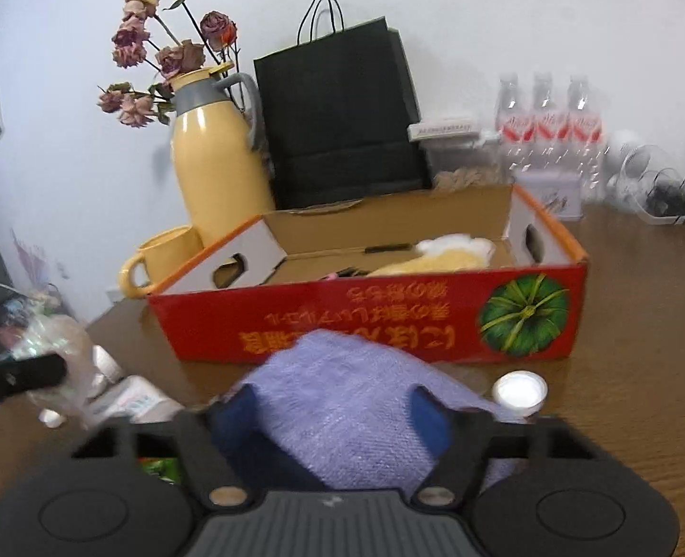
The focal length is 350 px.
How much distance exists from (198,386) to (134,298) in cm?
27.6

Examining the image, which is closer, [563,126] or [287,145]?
[563,126]

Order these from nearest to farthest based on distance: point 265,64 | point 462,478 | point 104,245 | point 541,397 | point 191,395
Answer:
point 462,478 → point 541,397 → point 191,395 → point 265,64 → point 104,245

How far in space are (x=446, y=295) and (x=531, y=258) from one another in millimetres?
146

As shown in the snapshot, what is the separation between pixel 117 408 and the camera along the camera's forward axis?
0.588 feet

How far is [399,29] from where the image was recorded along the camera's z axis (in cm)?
51.4

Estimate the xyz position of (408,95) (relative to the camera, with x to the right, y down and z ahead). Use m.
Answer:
(0.102, -0.283, 0.489)

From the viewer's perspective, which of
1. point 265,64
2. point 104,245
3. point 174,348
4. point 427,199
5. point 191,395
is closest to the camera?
point 191,395

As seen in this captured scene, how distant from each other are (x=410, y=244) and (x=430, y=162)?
0.513 ft

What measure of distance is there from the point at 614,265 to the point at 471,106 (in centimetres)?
38.0

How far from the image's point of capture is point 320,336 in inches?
8.27

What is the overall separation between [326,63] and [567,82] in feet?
1.343

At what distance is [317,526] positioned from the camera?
0.148 ft

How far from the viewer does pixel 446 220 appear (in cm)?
40.4

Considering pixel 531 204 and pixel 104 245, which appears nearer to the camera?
pixel 531 204

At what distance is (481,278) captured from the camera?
18.9 cm

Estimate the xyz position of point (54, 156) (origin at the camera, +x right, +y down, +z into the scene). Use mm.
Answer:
(-1108, -509, 974)

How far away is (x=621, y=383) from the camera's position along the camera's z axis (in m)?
0.165

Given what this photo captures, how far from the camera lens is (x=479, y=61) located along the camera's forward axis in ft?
1.625

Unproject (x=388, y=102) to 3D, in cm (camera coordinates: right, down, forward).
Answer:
(6.9, -26.5, 48.3)

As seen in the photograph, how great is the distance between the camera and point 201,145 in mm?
462

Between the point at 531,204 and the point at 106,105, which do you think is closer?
the point at 531,204

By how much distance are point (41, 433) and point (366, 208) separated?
0.442 m
